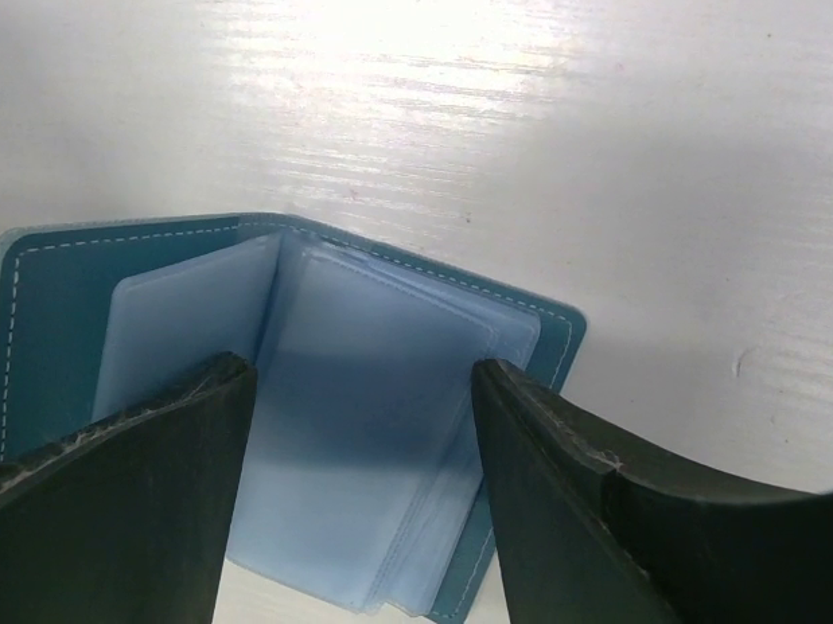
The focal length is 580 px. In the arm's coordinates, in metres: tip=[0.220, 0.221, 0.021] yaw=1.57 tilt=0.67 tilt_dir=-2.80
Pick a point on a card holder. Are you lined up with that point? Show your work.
Card holder: pixel (361, 322)
Going straight down, the gripper lands at: (372, 355)
Offset right in the picture ≈ -0.003 m
Offset up in the picture ≈ 0.009 m
Picture right, in the arm's axes = (cos(yaw), sin(yaw)) = (cos(1.57), sin(1.57)) = (0.001, 1.000)
Picture up, in the arm's axes = (-sin(yaw), cos(yaw)) = (-1.000, 0.001)
Move = offset right · picture right + offset up · picture up = -0.003 · (0.001, 1.000) + 0.009 · (-1.000, 0.001) = (-0.009, -0.003) m
Goal = tip + move = (0.220, 0.221) + (-0.009, -0.003) = (0.211, 0.218) m
Length of the move = √((-0.009)² + (-0.003)²) = 0.009 m
Lined up (within 0.02 m)? 0.009 < 0.02, so yes
